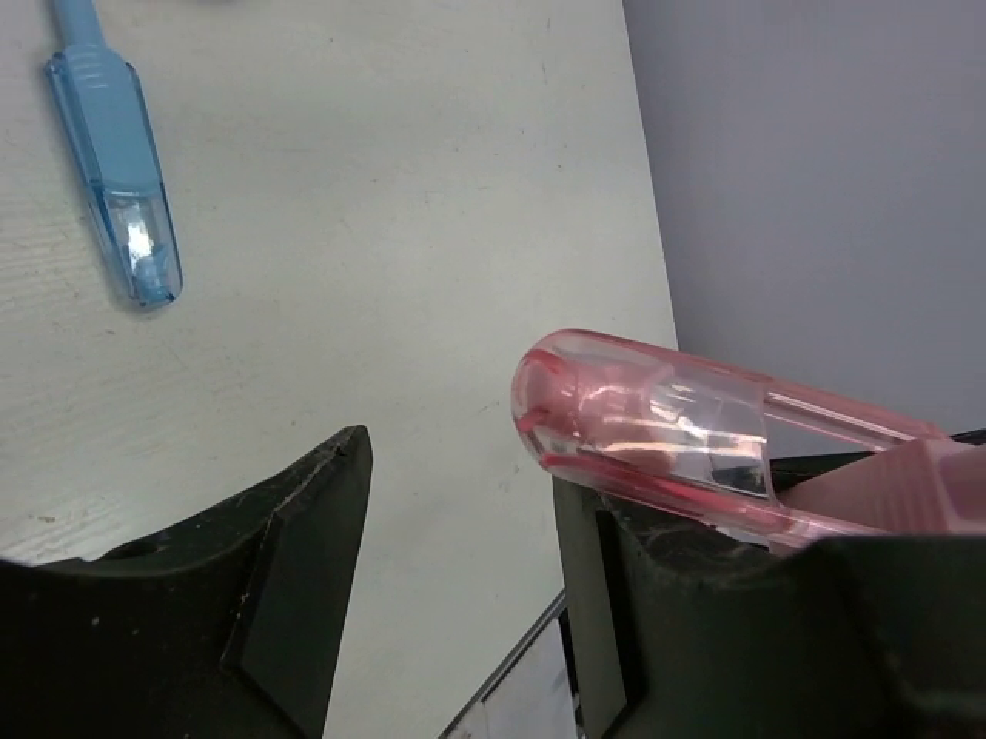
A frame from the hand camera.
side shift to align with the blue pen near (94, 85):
Left by 122 mm
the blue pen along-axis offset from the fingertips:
115 mm
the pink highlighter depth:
99 mm
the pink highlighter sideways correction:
Right by 33 mm
